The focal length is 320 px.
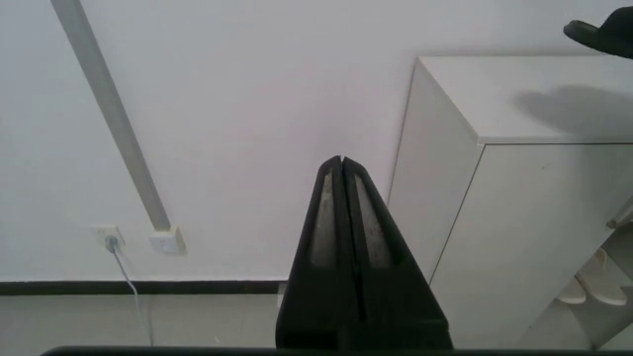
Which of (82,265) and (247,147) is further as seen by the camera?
(82,265)

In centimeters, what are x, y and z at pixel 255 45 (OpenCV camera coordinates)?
(-9.3, -21.2, 50.7)

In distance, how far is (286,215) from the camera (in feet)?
2.456

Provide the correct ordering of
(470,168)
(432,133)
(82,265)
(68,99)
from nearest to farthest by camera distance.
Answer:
(470,168) < (432,133) < (68,99) < (82,265)

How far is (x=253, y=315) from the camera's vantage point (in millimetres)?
899

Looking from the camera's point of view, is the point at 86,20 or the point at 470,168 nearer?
the point at 470,168

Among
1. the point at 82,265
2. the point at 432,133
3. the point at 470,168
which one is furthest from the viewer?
the point at 82,265

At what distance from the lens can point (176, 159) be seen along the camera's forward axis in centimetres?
64.4

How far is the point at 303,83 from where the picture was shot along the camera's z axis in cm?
54.7

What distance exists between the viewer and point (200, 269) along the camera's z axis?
877 millimetres

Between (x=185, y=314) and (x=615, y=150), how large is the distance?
969 millimetres

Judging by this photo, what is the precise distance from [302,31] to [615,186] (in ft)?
1.470

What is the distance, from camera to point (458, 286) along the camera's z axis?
480mm

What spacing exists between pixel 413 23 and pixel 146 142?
1.691 feet

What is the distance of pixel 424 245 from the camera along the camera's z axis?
489mm

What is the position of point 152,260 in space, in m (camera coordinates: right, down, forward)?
(-0.429, 0.209, 0.853)

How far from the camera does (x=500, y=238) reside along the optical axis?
1.348 feet

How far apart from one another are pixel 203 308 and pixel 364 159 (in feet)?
2.088

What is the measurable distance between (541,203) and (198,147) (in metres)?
0.555

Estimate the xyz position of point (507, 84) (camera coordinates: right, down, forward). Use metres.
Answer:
(0.248, -0.125, 0.415)

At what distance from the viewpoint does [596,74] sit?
44.6cm

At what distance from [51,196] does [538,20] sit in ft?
3.236

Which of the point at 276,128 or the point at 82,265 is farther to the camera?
the point at 82,265
